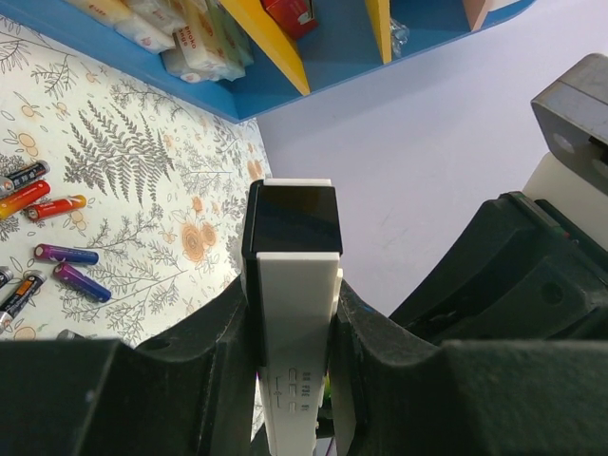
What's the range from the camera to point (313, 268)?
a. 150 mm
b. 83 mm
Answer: b. 83 mm
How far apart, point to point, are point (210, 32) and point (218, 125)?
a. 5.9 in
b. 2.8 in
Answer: a. 5.9 in
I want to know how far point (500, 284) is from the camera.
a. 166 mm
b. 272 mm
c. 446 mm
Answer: a. 166 mm
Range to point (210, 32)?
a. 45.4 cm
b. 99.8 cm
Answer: a. 45.4 cm
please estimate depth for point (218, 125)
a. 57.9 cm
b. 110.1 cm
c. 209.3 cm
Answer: a. 57.9 cm
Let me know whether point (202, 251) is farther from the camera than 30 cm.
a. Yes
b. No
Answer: a. Yes
